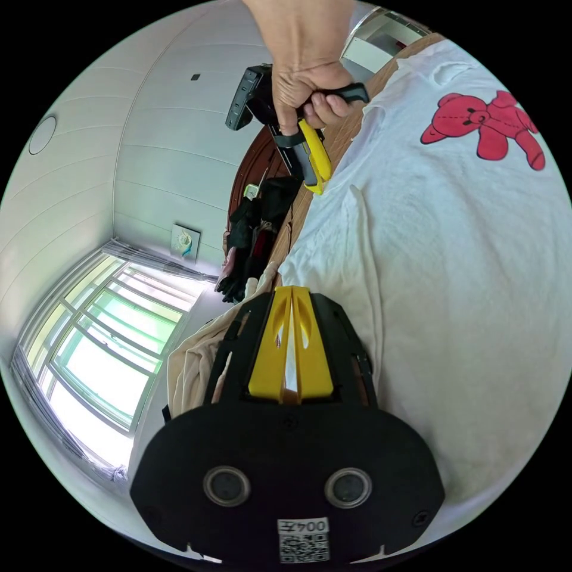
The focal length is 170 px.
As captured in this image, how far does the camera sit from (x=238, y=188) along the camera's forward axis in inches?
79.58

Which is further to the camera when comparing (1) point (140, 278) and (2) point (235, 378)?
(1) point (140, 278)

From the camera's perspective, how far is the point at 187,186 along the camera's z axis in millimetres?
2095

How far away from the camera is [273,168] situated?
174.7 centimetres

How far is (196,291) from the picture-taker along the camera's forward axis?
128.31 inches

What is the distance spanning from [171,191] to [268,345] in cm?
327.7

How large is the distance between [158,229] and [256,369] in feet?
12.061

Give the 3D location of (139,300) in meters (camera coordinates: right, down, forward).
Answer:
(-3.095, 0.183, 2.662)

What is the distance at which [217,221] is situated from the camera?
2528 millimetres

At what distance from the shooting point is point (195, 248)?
2.809 metres

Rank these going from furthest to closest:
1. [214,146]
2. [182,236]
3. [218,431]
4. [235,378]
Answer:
[182,236] > [214,146] > [235,378] > [218,431]

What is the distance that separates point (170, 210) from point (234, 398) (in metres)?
3.373

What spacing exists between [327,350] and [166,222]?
138.01 inches

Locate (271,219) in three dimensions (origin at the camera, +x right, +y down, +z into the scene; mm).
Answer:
(-157, -683, 1520)

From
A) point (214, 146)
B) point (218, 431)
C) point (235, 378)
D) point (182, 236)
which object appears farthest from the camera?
point (182, 236)

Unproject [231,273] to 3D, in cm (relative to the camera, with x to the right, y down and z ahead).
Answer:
(-47.5, -15.1, 135.4)

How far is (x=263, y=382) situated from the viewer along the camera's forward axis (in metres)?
0.063

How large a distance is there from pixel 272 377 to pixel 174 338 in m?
3.348

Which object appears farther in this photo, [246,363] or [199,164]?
[199,164]

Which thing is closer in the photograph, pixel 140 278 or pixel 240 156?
pixel 240 156

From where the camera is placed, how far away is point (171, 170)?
1.872 m

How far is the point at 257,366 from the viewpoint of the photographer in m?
0.069

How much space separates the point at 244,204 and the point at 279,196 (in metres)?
0.463
